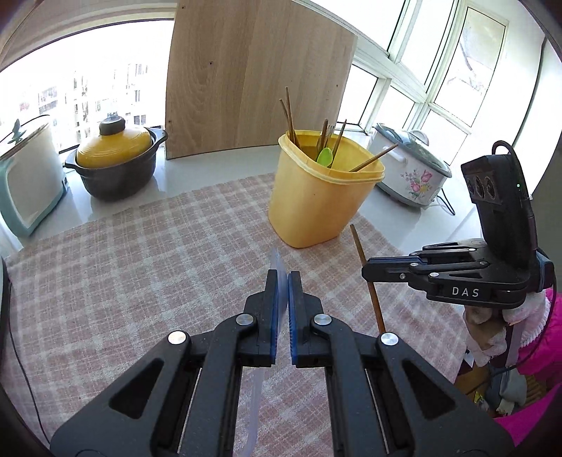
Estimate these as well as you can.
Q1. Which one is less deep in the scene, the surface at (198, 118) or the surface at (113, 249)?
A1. The surface at (113, 249)

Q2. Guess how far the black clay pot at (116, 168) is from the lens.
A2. About 23.9 cm

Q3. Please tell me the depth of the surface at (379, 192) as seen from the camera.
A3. About 54.6 cm

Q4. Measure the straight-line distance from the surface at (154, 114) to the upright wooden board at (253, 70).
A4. About 26.3 cm

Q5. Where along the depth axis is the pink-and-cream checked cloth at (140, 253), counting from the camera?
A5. About 24.0 cm

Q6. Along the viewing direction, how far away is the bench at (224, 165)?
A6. About 43.8 cm

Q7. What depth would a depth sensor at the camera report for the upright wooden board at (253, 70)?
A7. About 39.4 cm

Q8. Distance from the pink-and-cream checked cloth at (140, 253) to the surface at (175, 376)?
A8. About 24.5 cm

